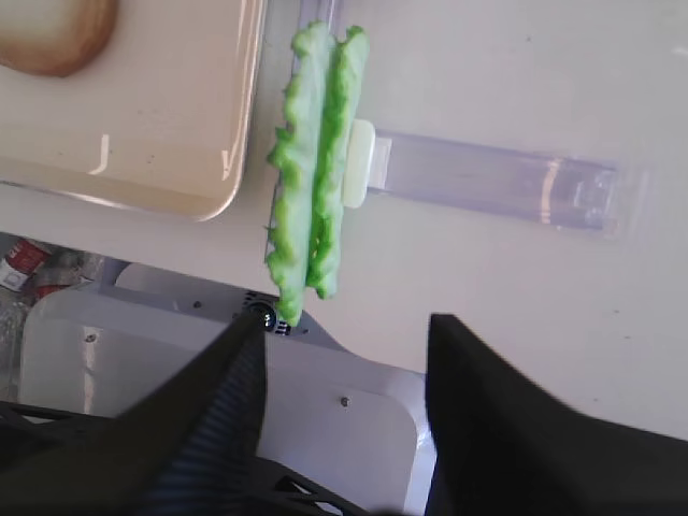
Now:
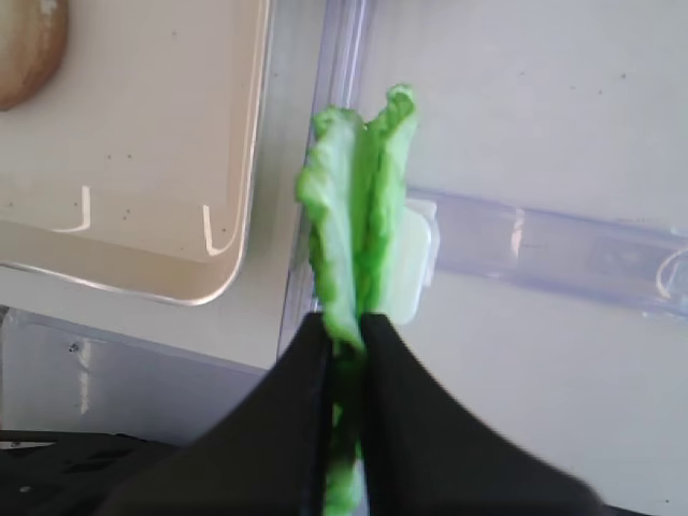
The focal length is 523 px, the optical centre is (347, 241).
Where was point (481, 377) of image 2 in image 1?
[431, 289]
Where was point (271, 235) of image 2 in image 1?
[263, 173]
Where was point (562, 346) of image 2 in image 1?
[494, 258]
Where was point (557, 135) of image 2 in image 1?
[480, 86]
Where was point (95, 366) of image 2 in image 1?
[108, 355]
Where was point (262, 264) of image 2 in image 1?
[256, 198]
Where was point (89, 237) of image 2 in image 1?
[120, 178]
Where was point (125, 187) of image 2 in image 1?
[151, 136]
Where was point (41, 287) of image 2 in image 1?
[78, 223]
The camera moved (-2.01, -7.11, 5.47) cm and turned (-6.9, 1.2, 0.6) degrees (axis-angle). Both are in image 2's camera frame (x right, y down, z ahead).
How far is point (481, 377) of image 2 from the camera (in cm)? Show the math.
In image 1: (431, 289)
Lens distortion: small
Without the rotation = (431, 289) rotated by (6.9, -1.2, -0.6) degrees = (420, 225)
Disparity in y = 225 - 377 = -152 px
Pixels from centre = 225 - 241 = -16 px
Depth = (focal length * move down - pixels from centre * move ahead) / disparity = (523 * (-7.11) - (-16) * 5.47) / (-152) = (-3718.53 - (-87.52)) / (-152) = -3631.01 / (-152) = 23.9 cm
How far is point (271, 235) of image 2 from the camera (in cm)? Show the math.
In image 1: (263, 173)
Lens distortion: small
Without the rotation = (263, 173) rotated by (6.9, -1.2, -0.6) degrees = (249, 108)
Disparity in y = 108 - 235 = -127 px
Pixels from centre = 108 - 241 = -133 px
Depth = (focal length * move down - pixels from centre * move ahead) / disparity = (523 * (-7.11) - (-133) * 5.47) / (-127) = (-3718.53 - (-727.51)) / (-127) = -2991.02 / (-127) = 23.6 cm
